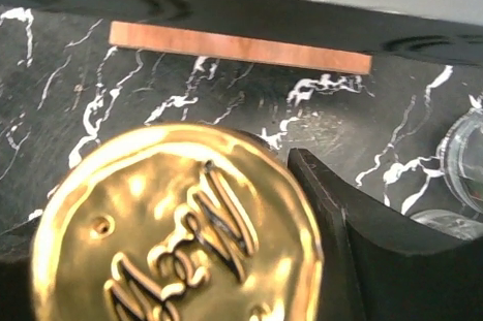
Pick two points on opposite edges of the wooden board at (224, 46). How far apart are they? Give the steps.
Real span ~ 22.3 cm
Edges: (110, 33), (370, 63)
Span in the image = sqrt((370 - 110)**2 + (63 - 33)**2) = 262 px
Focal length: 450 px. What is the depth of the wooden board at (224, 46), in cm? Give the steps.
Depth = focal length * real span / span in the image = 450 * 22.3 / 262 = 38.3 cm
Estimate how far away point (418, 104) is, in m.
0.391
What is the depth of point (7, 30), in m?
0.394
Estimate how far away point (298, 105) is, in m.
0.391
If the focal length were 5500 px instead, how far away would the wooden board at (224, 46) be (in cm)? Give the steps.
Depth = focal length * real span / span in the image = 5500 * 22.3 / 262 = 468.1 cm
